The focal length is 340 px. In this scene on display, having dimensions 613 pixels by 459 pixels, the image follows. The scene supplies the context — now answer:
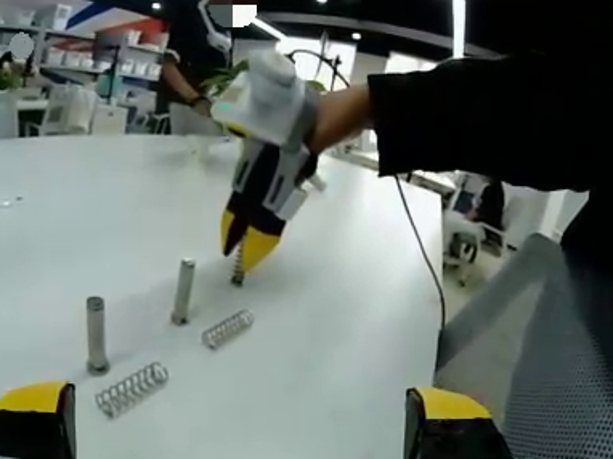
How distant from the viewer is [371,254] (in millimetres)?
577

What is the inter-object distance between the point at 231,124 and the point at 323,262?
26.8 cm

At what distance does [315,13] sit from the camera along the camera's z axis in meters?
4.444

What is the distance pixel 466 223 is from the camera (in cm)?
336.0

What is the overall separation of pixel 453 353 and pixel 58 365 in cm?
38.2

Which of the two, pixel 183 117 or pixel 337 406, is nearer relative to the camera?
pixel 337 406

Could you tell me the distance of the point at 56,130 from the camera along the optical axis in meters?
2.213

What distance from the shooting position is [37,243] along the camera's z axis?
0.995 feet

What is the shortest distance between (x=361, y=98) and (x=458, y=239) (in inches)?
138.72

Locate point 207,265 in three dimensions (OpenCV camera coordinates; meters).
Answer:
(-0.114, 0.042, 0.381)

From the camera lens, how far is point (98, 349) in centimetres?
18.1

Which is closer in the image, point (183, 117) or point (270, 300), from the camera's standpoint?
point (270, 300)

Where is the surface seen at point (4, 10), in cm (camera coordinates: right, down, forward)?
(-401.1, -318.1, 253.3)

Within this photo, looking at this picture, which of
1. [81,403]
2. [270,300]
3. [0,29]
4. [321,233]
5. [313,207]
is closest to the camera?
[81,403]

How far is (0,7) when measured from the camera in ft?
8.086

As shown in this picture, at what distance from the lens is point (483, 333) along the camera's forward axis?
0.331 metres

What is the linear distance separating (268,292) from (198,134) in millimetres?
1217

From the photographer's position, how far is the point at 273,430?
0.636ft

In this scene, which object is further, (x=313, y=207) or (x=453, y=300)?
(x=453, y=300)

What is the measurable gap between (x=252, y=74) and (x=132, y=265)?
233mm

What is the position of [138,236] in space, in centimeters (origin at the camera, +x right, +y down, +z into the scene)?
(-21.4, 0.9, 39.9)

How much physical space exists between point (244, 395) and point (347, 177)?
1.250m

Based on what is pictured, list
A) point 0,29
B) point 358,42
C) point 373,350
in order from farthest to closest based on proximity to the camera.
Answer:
1. point 358,42
2. point 0,29
3. point 373,350
